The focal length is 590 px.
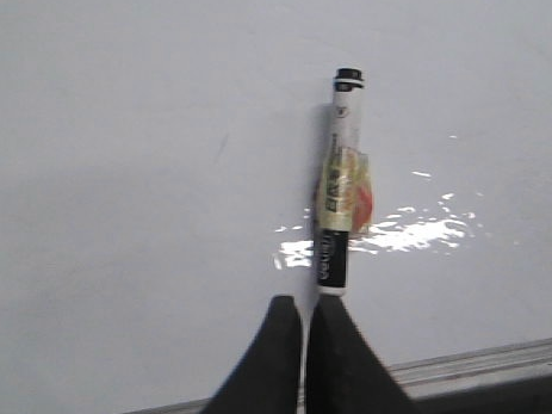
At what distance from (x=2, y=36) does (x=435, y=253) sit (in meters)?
0.247

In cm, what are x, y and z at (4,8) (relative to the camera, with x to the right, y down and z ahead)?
(-13.6, -9.9, 29.8)

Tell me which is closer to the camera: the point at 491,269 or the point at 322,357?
the point at 322,357

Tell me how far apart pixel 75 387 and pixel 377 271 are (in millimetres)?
159

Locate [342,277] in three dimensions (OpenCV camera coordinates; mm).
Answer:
(32, 34, 286)

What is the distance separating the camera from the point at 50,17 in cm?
30.0

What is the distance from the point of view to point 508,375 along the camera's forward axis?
307 mm

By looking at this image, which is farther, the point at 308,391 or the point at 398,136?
the point at 398,136

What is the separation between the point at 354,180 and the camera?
28.5 cm

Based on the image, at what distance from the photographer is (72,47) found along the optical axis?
30.0 centimetres

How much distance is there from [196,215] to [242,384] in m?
0.223

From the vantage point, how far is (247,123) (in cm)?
30.5

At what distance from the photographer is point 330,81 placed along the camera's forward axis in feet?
1.011

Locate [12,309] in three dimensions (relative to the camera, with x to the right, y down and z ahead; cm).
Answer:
(-12.7, 4.9, 29.6)

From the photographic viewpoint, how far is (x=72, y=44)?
300 millimetres

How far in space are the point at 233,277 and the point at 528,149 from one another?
0.568 ft

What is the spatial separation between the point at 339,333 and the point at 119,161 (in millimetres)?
227

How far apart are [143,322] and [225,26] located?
0.512ft

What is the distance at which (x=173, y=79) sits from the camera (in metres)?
0.303

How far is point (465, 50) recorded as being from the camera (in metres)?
0.313

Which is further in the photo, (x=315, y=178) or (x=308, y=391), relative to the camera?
(x=315, y=178)
